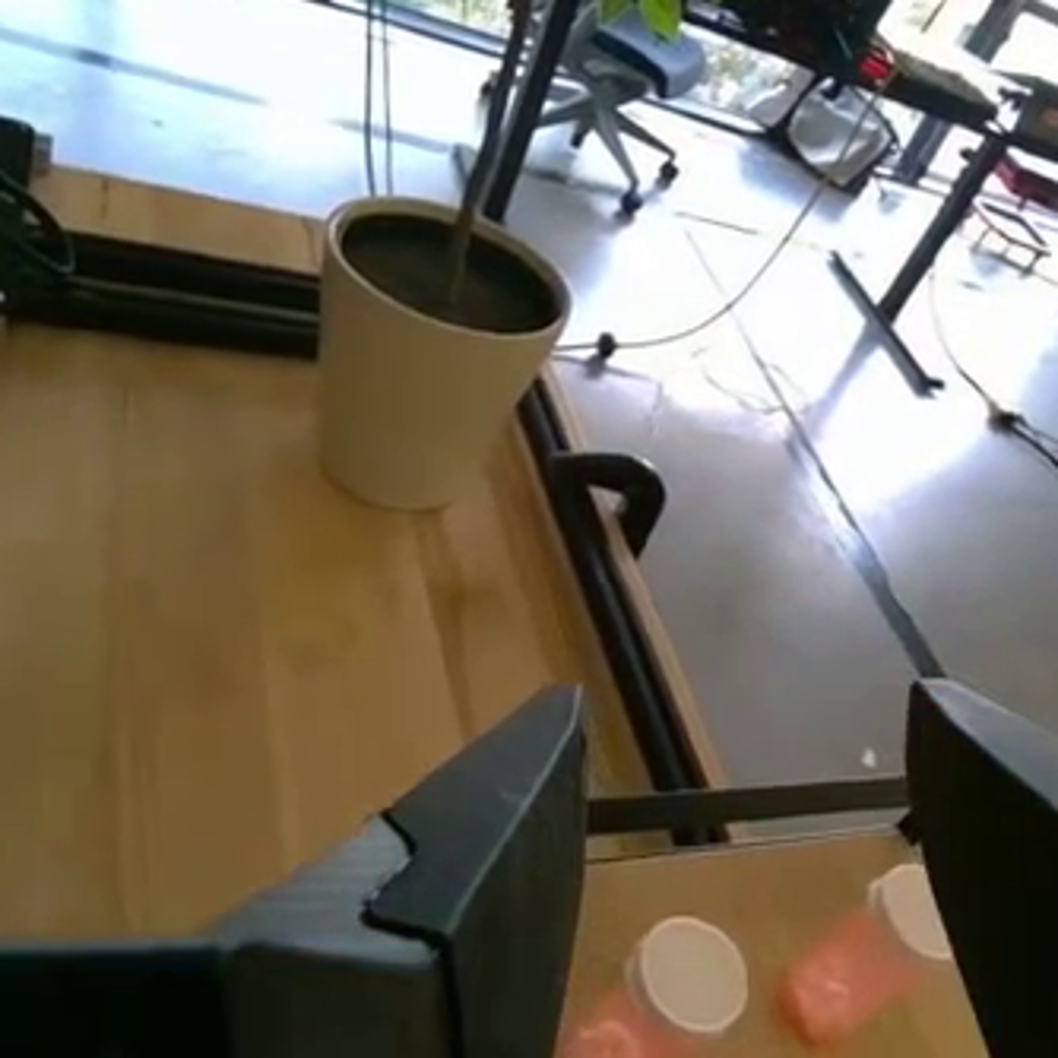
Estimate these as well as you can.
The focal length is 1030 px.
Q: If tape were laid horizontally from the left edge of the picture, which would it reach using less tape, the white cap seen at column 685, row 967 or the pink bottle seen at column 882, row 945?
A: the white cap
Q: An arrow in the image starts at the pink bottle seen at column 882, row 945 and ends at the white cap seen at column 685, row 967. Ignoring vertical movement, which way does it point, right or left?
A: left
